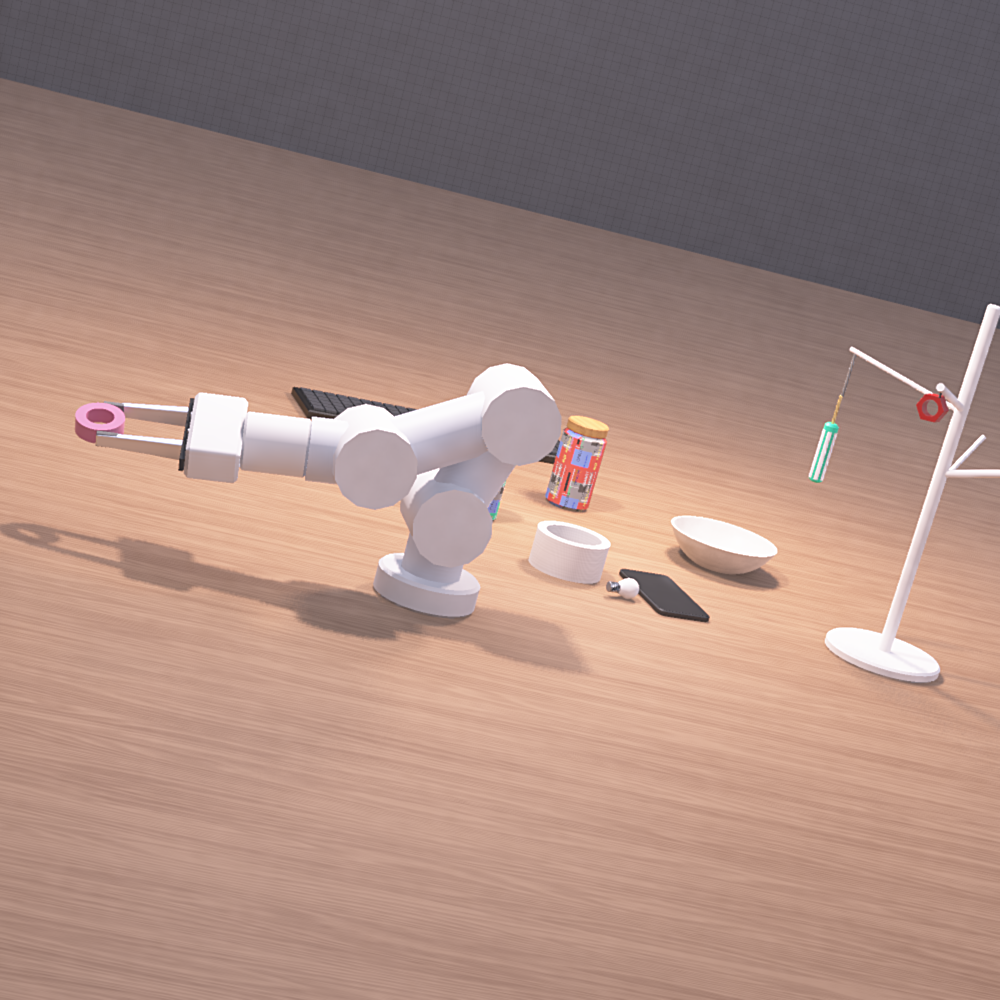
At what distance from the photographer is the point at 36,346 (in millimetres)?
3381

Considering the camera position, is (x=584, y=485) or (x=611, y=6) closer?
(x=584, y=485)

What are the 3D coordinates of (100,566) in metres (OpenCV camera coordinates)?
(-0.438, 0.073, 2.520)

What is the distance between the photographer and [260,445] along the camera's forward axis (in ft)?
8.39

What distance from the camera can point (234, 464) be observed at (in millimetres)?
2536

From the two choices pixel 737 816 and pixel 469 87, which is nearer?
pixel 737 816

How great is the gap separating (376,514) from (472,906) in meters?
1.12

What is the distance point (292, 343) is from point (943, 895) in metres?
1.91

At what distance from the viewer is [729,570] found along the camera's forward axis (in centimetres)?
315.1

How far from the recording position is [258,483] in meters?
3.00

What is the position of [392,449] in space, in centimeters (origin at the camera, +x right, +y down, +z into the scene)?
(-11.9, -5.6, 255.3)

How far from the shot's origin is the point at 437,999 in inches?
69.45

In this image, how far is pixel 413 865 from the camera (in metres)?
1.99

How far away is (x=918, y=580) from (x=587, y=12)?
302.7 cm

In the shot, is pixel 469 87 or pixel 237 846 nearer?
pixel 237 846

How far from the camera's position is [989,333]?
2846 mm

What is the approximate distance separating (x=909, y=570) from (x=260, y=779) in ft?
3.73

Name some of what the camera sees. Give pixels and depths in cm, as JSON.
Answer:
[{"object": "nut", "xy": [923, 407], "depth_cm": 281.2}, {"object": "bulb", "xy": [624, 588], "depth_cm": 291.5}]
